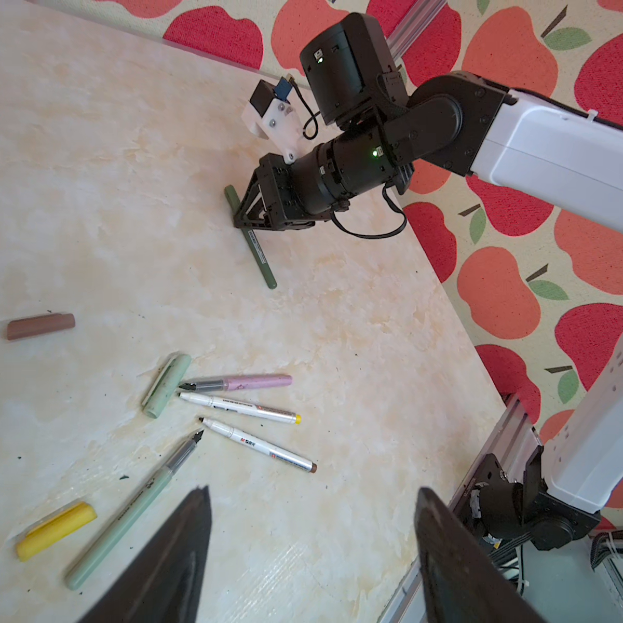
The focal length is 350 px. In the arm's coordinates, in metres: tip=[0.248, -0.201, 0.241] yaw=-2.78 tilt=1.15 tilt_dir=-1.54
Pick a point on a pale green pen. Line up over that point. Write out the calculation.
Pale green pen: at (134, 513)
Where the gripper would land: (123, 533)
Error right in the picture ≈ 0.004 m
Error up in the picture ≈ 0.013 m
Picture right, in the arm's axes = (cos(yaw), sin(yaw)) = (cos(-2.78), sin(-2.78)) = (-0.935, -0.354)
Picture up, in the arm's axes = (-sin(yaw), cos(yaw)) = (0.354, -0.935)
Move = error right × picture right + error up × picture up = 0.004 × (-0.935, -0.354) + 0.013 × (0.354, -0.935) = (0.001, -0.014) m
Goal = tip + move = (0.248, -0.201) + (0.001, -0.014) = (0.249, -0.215) m
Length of the move = √(0.001² + (-0.014)²) = 0.014 m
Lined up before moving (within 0.02 m)? 0.014 < 0.02, so yes
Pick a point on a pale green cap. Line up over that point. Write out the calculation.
Pale green cap: at (166, 386)
Where the gripper would land: (123, 533)
Error right in the picture ≈ 0.005 m
Error up in the picture ≈ 0.102 m
Picture right, in the arm's axes = (cos(yaw), sin(yaw)) = (cos(-2.78), sin(-2.78)) = (-0.935, -0.354)
Picture up, in the arm's axes = (-sin(yaw), cos(yaw)) = (0.354, -0.935)
Move = error right × picture right + error up × picture up = 0.005 × (-0.935, -0.354) + 0.102 × (0.354, -0.935) = (0.031, -0.097) m
Goal = tip + move = (0.248, -0.201) + (0.031, -0.097) = (0.279, -0.298) m
Length of the move = √(0.031² + (-0.097)²) = 0.102 m
Lined up before moving (within 0.02 m)? 0.102 ≥ 0.02, so no
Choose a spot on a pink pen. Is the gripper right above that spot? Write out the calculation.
Pink pen: at (248, 383)
Where the gripper would land: (123, 533)
Error right in the picture ≈ 0.084 m
Error up in the picture ≈ 0.122 m
Picture right, in the arm's axes = (cos(yaw), sin(yaw)) = (cos(-2.78), sin(-2.78)) = (-0.935, -0.354)
Picture up, in the arm's axes = (-sin(yaw), cos(yaw)) = (0.354, -0.935)
Move = error right × picture right + error up × picture up = 0.084 × (-0.935, -0.354) + 0.122 × (0.354, -0.935) = (-0.035, -0.144) m
Goal = tip + move = (0.248, -0.201) + (-0.035, -0.144) = (0.213, -0.345) m
Length of the move = √((-0.035)² + (-0.144)²) = 0.148 m
Lined up (within 0.02 m)? 0.148 ≥ 0.02, so no
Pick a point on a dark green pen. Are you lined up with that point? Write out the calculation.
Dark green pen: at (261, 258)
Where the gripper would land: (123, 533)
Error right in the picture ≈ 0.082 m
Error up in the picture ≈ 0.268 m
Picture right, in the arm's axes = (cos(yaw), sin(yaw)) = (cos(-2.78), sin(-2.78)) = (-0.935, -0.354)
Picture up, in the arm's axes = (-sin(yaw), cos(yaw)) = (0.354, -0.935)
Move = error right × picture right + error up × picture up = 0.082 × (-0.935, -0.354) + 0.268 × (0.354, -0.935) = (0.018, -0.280) m
Goal = tip + move = (0.248, -0.201) + (0.018, -0.280) = (0.266, -0.481) m
Length of the move = √(0.018² + (-0.280)²) = 0.281 m
Lined up (within 0.02 m)? 0.281 ≥ 0.02, so no
